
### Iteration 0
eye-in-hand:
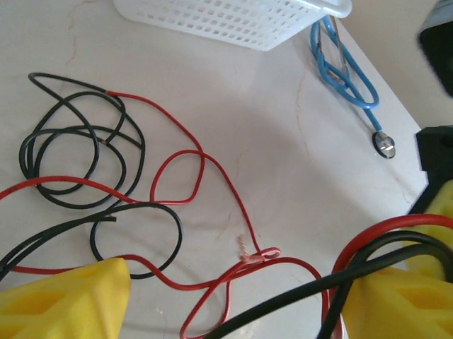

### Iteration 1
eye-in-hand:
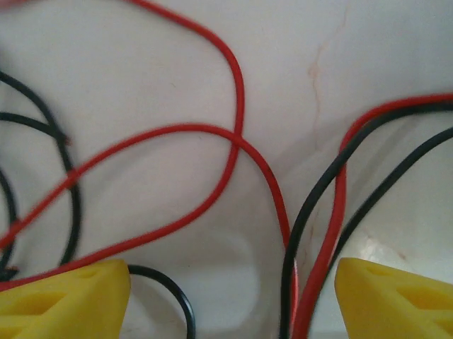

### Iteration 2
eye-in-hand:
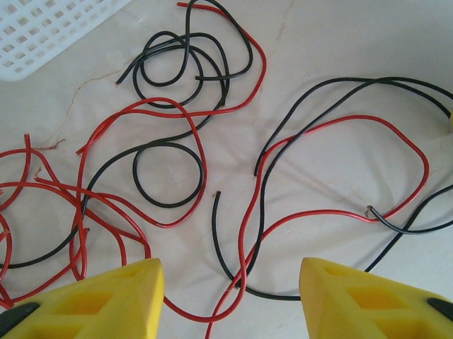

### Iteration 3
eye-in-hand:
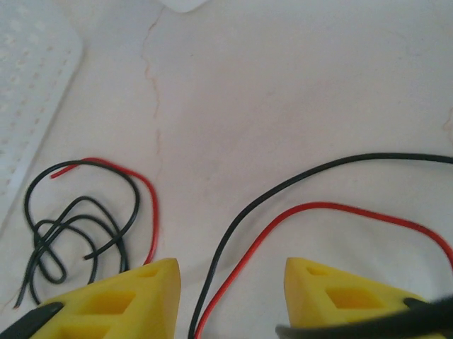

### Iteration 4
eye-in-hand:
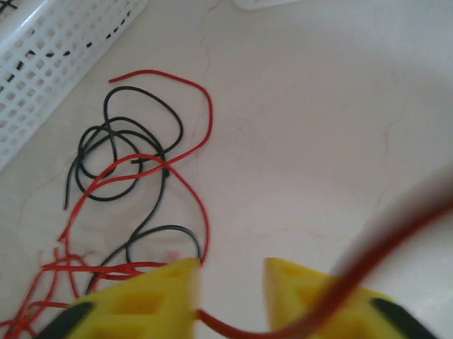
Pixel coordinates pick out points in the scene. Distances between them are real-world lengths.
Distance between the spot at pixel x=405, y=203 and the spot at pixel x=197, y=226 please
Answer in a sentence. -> The estimated distance from the spot at pixel x=197, y=226 to the spot at pixel x=405, y=203 is 16.9cm.
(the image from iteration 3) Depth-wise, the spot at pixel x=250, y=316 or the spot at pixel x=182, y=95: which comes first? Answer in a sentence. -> When the spot at pixel x=250, y=316 and the spot at pixel x=182, y=95 are compared by distance to the camera, the closer is the spot at pixel x=250, y=316.
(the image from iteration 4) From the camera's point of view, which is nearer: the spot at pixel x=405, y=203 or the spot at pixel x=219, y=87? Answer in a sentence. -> Measured from the camera, the closer of the spot at pixel x=405, y=203 and the spot at pixel x=219, y=87 is the spot at pixel x=405, y=203.
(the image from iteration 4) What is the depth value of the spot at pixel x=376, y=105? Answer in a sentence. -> The z-distance from the camera to the spot at pixel x=376, y=105 is 24.7cm.
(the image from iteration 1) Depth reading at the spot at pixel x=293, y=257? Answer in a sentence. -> Along the camera's viewing axis, the spot at pixel x=293, y=257 is 10.1cm out.
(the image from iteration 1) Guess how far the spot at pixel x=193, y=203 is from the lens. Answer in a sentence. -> The range from the camera to the spot at pixel x=193, y=203 is 10.5cm.
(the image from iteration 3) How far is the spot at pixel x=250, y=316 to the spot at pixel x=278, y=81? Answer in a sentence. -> The vector from the spot at pixel x=250, y=316 to the spot at pixel x=278, y=81 has a length of 13.4cm.
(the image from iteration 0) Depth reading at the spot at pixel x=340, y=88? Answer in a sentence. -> Looking through the camera, the spot at pixel x=340, y=88 is about 40.6cm away.
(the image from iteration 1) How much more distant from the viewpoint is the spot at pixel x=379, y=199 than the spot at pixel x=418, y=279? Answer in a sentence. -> The additional distance from the camera to the spot at pixel x=379, y=199, beyond the spot at pixel x=418, y=279, is 3.0cm.
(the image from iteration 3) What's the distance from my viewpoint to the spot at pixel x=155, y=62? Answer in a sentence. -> The distance between the lens and the spot at pixel x=155, y=62 is 21.1cm.
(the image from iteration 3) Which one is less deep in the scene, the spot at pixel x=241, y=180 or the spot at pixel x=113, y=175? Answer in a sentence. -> Of the spot at pixel x=241, y=180 and the spot at pixel x=113, y=175, the one in front from the camera's view is the spot at pixel x=241, y=180.
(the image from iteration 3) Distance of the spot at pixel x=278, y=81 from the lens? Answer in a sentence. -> The depth of the spot at pixel x=278, y=81 is 16.9cm.
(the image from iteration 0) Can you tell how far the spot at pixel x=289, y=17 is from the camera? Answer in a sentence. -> Along the camera's viewing axis, the spot at pixel x=289, y=17 is 28.5cm out.
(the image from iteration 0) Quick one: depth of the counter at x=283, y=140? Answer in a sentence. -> Seen from the camera, the counter at x=283, y=140 lies at a depth of 32.0cm.
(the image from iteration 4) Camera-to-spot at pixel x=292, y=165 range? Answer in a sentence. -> From the lens, the spot at pixel x=292, y=165 is about 23.7cm away.
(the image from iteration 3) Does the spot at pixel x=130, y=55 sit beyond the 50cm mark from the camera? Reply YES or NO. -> NO
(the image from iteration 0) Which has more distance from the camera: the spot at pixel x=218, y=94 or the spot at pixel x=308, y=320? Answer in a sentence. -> Checking the spot at pixel x=308, y=320 against the spot at pixel x=218, y=94, the farther from the camera turns out to be the spot at pixel x=218, y=94.
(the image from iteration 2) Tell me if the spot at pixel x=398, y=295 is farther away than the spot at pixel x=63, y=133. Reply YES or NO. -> NO
